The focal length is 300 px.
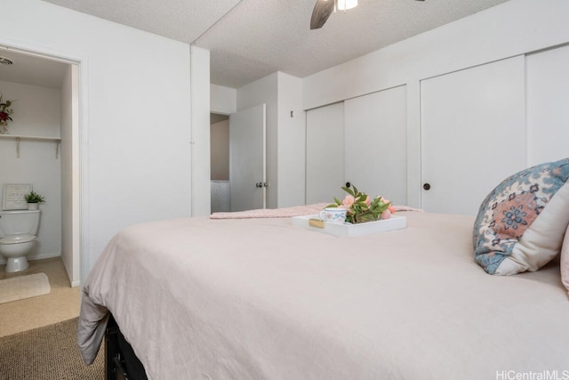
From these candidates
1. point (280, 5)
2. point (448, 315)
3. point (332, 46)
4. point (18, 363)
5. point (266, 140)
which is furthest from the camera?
point (266, 140)

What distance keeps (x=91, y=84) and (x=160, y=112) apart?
546mm

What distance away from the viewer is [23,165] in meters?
3.52

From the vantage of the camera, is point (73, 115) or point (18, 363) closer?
point (18, 363)

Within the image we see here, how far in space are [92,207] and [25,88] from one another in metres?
2.33

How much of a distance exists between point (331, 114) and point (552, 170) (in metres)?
2.97

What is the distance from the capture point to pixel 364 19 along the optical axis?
2400mm

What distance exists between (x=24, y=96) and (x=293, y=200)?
11.2 ft

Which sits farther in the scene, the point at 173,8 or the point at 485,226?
the point at 173,8

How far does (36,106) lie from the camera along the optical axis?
11.7 feet

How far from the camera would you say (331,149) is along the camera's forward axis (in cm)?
353

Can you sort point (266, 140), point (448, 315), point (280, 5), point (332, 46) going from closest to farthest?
1. point (448, 315)
2. point (280, 5)
3. point (332, 46)
4. point (266, 140)

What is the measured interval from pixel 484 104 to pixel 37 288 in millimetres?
4051

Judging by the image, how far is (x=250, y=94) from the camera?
12.8 feet

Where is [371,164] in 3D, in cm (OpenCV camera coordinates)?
(90, -27, 308)

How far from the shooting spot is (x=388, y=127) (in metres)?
2.91

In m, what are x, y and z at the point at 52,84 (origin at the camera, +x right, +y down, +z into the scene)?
(-2.73, -1.24, 3.48)

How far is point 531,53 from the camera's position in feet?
6.90

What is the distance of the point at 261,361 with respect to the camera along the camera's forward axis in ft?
1.57

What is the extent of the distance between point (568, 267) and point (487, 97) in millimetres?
2237

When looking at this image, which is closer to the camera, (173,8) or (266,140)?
(173,8)

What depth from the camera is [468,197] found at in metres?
2.41

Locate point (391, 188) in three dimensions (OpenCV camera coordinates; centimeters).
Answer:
(106, -2, 293)
